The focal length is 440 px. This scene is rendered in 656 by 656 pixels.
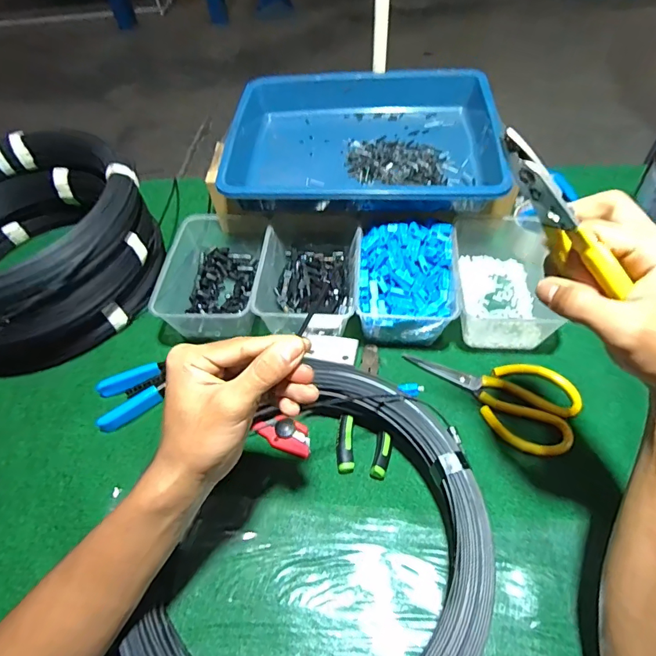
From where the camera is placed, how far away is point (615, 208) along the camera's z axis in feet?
0.909

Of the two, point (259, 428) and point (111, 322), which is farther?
point (111, 322)

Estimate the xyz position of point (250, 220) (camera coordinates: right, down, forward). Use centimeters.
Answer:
(-12.2, -16.9, 69.8)

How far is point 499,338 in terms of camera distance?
0.530 meters

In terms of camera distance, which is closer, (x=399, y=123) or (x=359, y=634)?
(x=359, y=634)

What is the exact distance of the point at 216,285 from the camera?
60.1 cm

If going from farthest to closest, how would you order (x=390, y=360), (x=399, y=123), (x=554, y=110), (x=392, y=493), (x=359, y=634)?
(x=554, y=110), (x=399, y=123), (x=390, y=360), (x=392, y=493), (x=359, y=634)

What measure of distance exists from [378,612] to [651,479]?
0.232 meters

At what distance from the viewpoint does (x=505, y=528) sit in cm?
40.3

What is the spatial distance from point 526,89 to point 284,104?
2.241m

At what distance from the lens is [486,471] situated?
44.1cm

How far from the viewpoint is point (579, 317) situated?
25.7 cm

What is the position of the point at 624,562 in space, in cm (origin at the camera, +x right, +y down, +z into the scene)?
(19.2, 15.2, 28.7)

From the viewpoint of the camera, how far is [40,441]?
0.487 m

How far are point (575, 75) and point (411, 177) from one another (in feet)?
7.927

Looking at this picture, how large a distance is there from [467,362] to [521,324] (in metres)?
0.087

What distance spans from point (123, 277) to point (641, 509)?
1.822ft

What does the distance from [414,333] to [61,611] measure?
39.9 centimetres

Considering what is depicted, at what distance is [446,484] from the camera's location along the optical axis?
0.376m

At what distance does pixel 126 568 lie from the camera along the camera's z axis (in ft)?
0.952

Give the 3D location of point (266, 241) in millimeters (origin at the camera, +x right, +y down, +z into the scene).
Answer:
(-78, -110, 563)

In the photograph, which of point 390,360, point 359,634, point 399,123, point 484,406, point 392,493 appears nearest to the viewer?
point 359,634
